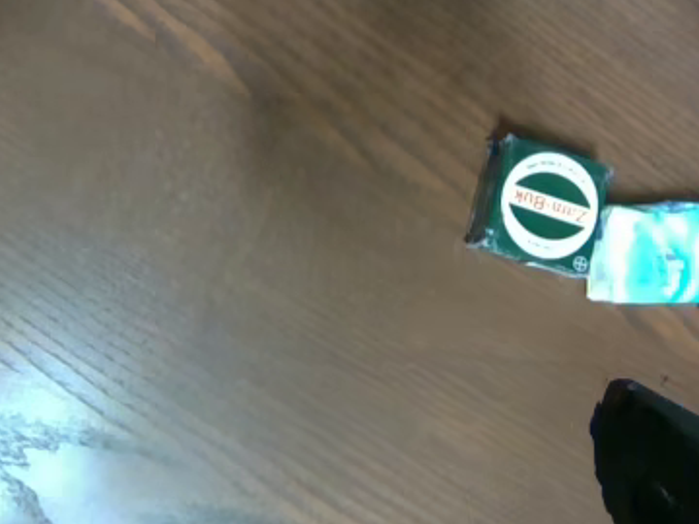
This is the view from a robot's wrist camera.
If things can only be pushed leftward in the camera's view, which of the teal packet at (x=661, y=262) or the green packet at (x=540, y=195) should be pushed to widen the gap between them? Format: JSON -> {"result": "the green packet"}
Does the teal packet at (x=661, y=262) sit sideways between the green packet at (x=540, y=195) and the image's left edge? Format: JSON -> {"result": "no"}
